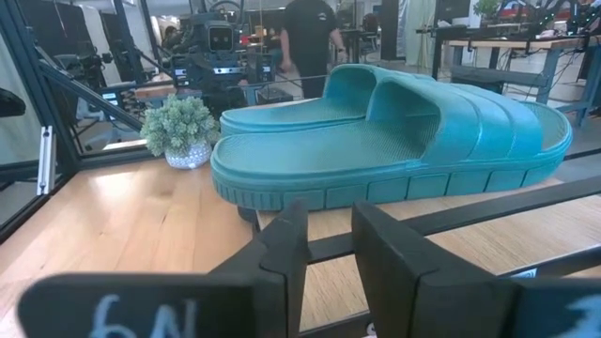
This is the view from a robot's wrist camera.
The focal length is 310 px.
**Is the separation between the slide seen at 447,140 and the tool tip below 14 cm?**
yes

